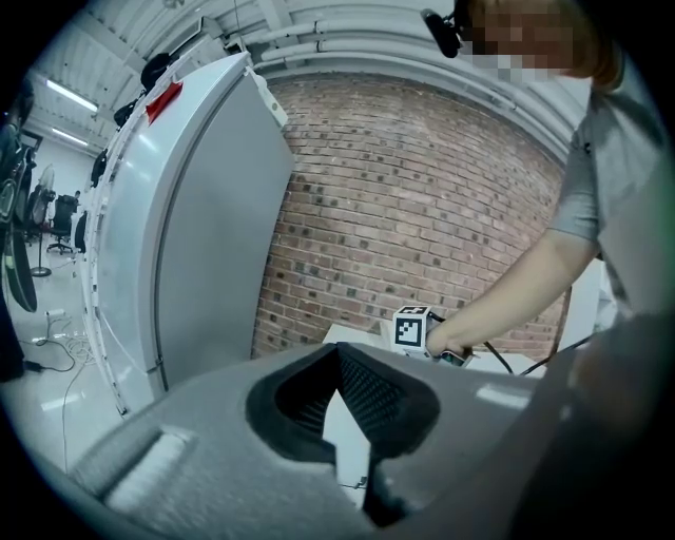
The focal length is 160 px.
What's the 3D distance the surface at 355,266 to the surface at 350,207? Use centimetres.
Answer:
I'd say 29.2 centimetres.
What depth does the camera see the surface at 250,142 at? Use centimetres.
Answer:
39.1 centimetres.
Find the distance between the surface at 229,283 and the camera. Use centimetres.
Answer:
Approximately 49.9 centimetres.
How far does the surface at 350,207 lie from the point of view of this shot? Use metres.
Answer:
The depth is 0.750 metres.
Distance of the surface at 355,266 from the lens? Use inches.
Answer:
Looks like 29.3 inches.
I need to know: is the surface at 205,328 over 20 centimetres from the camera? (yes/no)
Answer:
yes
